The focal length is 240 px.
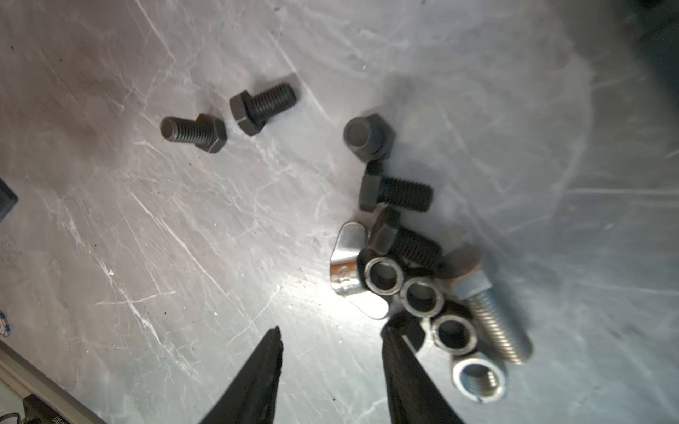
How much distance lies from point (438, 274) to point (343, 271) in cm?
4.7

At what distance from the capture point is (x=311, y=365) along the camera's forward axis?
0.545 ft

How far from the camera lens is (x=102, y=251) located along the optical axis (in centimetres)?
23.8

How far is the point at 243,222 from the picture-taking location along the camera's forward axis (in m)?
0.169

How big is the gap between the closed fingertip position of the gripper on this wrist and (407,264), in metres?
0.056

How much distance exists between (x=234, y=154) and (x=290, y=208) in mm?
54

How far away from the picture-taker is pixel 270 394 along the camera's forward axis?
81 millimetres

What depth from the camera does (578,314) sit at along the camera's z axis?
108mm

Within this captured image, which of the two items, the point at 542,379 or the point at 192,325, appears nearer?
the point at 542,379

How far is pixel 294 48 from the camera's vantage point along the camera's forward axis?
137 mm

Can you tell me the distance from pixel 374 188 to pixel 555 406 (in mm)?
134

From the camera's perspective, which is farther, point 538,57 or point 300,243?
point 300,243

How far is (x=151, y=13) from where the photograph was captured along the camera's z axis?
0.563 feet

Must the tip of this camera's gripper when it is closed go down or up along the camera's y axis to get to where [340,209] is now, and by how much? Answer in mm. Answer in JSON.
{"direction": "up", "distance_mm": 49}

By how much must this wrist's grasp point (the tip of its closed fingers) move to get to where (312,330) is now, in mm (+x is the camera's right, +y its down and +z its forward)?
(-12, 29, 67)

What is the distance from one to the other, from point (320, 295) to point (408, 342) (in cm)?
6.0

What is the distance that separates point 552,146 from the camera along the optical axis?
10.3 centimetres

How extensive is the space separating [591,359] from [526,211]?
0.070 m

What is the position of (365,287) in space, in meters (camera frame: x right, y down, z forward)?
(0.018, 0.042, 0.130)

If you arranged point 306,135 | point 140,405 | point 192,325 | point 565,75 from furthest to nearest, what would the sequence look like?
point 140,405 → point 192,325 → point 306,135 → point 565,75

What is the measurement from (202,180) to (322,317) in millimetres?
126

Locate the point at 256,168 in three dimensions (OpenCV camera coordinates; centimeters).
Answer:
(-5.0, -2.3, 15.8)

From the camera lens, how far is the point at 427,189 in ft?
0.370

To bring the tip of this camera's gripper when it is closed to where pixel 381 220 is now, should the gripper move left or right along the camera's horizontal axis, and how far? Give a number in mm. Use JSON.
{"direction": "right", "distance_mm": 25}

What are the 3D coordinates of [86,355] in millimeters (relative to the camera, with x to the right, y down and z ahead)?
(-294, 169, 285)

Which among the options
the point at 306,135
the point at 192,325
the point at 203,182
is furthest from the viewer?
the point at 192,325
